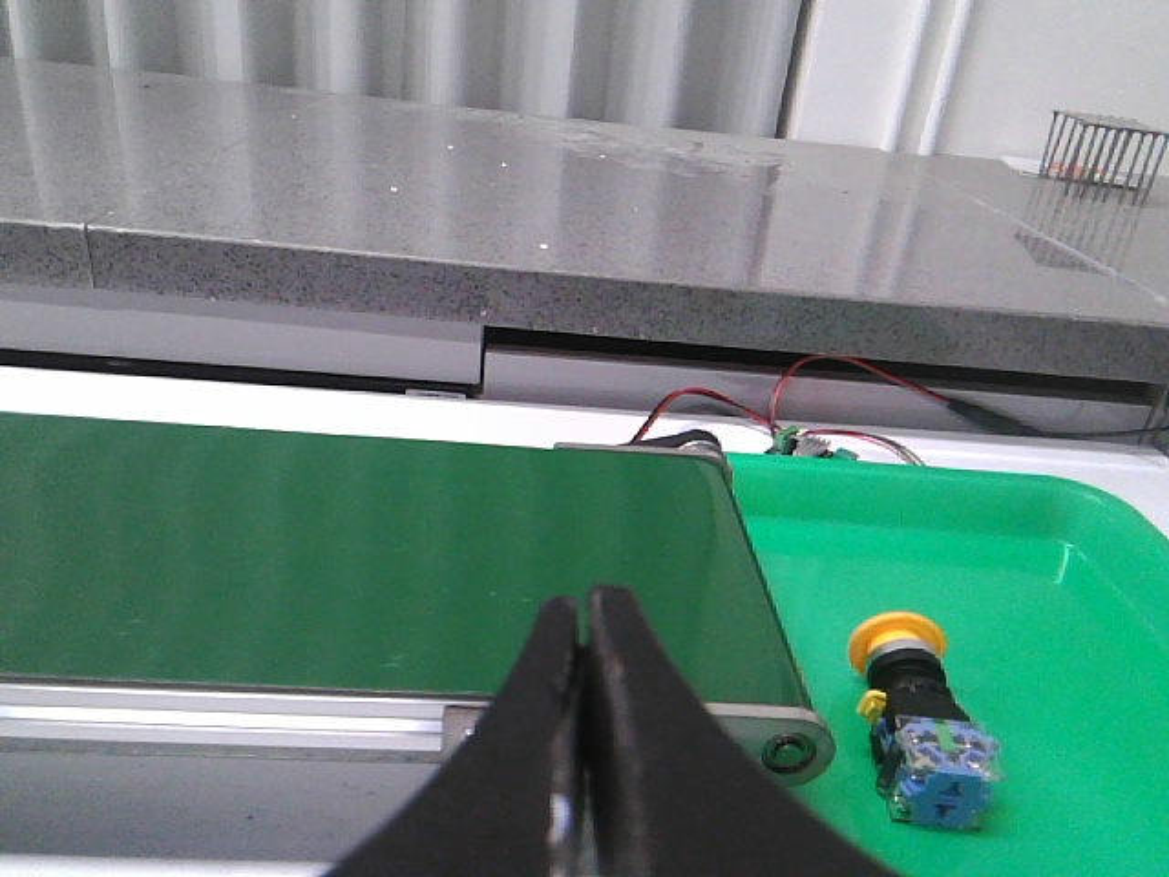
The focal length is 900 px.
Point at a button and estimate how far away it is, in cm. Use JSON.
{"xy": [919, 713], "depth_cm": 32.5}
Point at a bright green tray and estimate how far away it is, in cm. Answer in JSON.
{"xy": [1043, 549], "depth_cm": 48.5}
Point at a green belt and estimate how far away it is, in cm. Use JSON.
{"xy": [346, 549], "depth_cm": 31.5}
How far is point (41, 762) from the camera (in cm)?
25.9
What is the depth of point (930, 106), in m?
1.129
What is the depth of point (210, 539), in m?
0.310
